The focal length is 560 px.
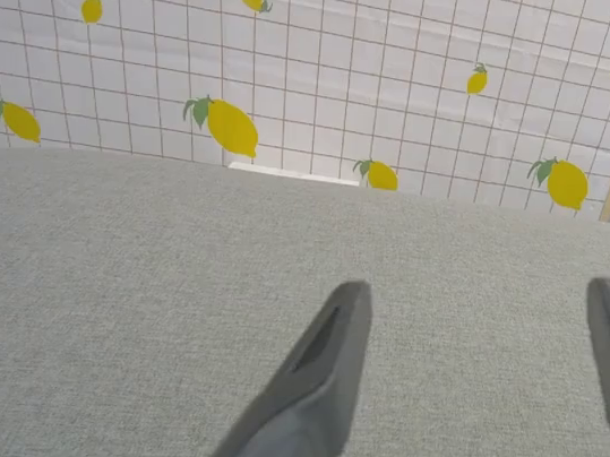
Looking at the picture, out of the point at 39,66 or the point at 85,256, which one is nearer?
the point at 85,256

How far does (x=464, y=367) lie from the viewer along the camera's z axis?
0.264 metres

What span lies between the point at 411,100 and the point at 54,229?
0.649 m

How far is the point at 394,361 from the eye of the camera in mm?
268

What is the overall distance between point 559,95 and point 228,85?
0.536 m

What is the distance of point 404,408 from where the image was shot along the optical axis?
24.3cm

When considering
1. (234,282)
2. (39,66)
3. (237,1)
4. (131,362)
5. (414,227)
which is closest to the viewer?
(131,362)

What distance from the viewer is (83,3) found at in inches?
36.42

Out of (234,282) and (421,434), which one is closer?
(421,434)

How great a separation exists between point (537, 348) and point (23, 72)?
95.7cm

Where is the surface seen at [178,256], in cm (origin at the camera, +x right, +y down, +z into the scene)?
(-7.0, 1.6, 34.7)

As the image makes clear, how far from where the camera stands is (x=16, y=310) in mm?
304

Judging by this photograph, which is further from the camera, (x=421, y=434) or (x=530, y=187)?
(x=530, y=187)

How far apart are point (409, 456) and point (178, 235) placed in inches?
8.19

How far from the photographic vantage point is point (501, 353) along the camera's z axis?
273 millimetres

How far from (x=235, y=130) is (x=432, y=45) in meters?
0.355

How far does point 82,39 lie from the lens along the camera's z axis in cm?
95.3

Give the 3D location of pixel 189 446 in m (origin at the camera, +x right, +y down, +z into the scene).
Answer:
(-0.044, 0.086, 0.230)

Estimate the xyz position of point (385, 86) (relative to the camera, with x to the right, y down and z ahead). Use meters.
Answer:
(0.130, -0.232, 0.897)

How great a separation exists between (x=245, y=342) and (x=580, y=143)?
797 millimetres

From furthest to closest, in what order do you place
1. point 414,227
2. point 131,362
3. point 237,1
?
point 237,1 > point 414,227 > point 131,362

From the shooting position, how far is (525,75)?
0.842m

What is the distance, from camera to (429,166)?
94.6cm
